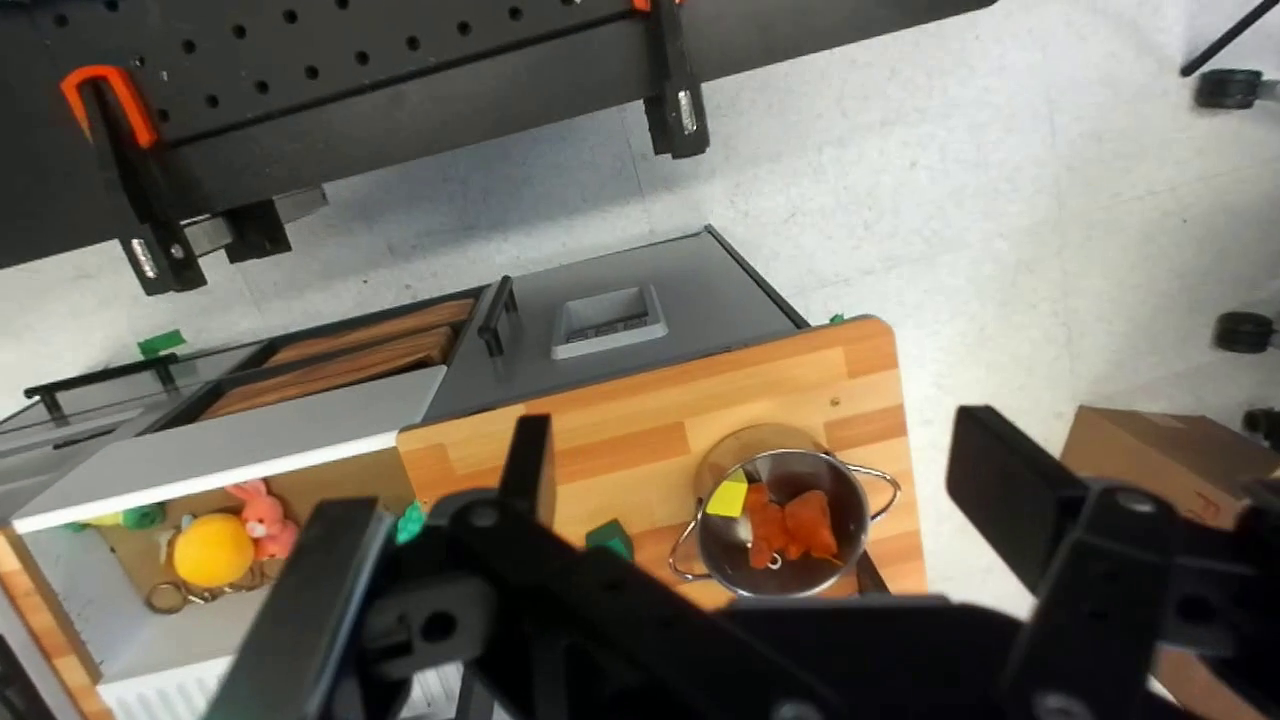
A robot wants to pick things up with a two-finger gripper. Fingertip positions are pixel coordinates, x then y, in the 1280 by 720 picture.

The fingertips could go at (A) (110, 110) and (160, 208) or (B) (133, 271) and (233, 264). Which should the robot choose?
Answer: B

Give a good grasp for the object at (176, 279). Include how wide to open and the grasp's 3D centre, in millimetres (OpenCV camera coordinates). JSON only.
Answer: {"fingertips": [[81, 183], [202, 171]], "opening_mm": 60, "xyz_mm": [-248, -92, 366]}

